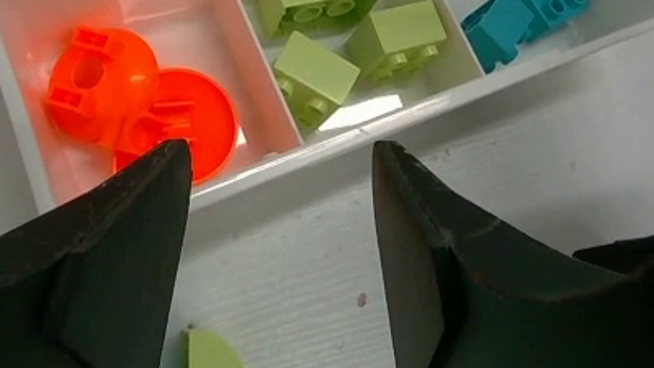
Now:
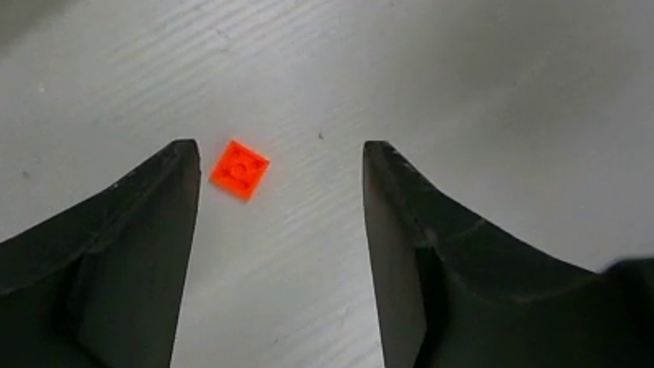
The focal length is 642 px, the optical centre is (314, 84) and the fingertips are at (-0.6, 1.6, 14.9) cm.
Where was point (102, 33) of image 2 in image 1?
[472, 173]
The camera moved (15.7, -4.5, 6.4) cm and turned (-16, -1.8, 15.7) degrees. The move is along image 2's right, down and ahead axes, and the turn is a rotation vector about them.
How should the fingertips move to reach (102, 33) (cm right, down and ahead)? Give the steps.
Same point in image 1: (472, 173)
Lens distortion: small
With the camera's turn undone = (472, 173) rotated by (16, 1.8, -15.7) degrees = (489, -55)
Shift in x = 489 - 102 = 387 px
Pixels from centre = 489 - 314 = 175 px
Depth = (focal length · move right - pixels from centre · move ahead) / shift = (642 · 15.7 - 175 · 6.4) / 387 = (10079.4 - 1120) / 387 = 8959.4 / 387 = 23.2 cm
Right of the camera = (x - centre x) · depth / focal length = (102 - 314) · 23.2 / 642 = -7.7 cm
Down from the camera = (y - centre y) · depth / focal length = (33 - 84) · 23.2 / 642 = -1.8 cm
Offset = (right, down, depth) - fingertips = (-7.7, -1.8, 23.2) - (-0.6, 1.6, 14.9) = (-7.1, -3.4, 8.3) cm
Between the fingers? no
